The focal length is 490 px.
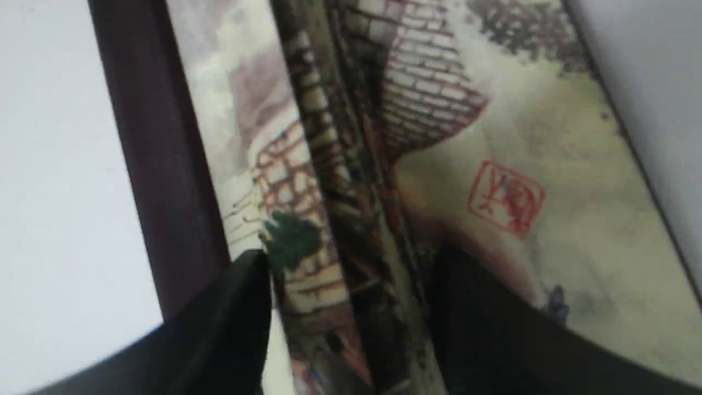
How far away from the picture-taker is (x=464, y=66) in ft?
0.333

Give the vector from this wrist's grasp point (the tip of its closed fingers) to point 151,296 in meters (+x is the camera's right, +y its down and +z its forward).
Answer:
(-0.059, 0.008, 0.025)

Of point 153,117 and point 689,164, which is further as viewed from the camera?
point 153,117

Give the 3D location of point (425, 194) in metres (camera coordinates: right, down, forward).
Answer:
(0.018, 0.006, 0.110)

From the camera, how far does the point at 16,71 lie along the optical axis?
137mm

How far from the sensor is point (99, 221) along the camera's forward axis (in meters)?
0.144

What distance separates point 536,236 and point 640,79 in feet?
0.119

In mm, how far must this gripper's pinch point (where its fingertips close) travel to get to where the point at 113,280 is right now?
76

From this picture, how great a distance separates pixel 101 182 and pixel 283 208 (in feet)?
0.237

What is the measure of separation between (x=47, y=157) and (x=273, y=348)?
0.085 meters

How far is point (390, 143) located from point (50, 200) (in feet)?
0.344

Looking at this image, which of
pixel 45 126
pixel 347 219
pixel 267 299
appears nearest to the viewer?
pixel 347 219

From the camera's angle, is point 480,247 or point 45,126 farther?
point 45,126

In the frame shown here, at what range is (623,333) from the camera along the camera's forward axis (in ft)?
0.338

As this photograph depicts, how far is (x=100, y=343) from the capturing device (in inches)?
6.19

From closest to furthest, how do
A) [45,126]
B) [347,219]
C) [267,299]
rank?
[347,219], [267,299], [45,126]

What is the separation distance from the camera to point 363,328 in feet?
0.305

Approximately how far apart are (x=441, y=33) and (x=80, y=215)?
0.114 meters

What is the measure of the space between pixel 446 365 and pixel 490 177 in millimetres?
42

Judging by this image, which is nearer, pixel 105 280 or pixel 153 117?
pixel 153 117

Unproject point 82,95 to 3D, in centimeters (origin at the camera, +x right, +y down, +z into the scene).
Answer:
(-7.1, -2.0, 13.5)

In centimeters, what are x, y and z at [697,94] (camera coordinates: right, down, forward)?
(6.6, -1.4, 9.3)

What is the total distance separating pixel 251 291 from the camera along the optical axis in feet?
0.329

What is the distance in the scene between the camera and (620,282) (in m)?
0.101

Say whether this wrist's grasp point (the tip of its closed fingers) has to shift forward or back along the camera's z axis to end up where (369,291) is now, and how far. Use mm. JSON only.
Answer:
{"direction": "back", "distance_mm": 28}

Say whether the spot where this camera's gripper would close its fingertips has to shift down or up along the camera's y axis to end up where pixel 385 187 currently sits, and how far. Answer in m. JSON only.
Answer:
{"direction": "up", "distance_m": 0.025}

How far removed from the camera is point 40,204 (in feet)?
0.487
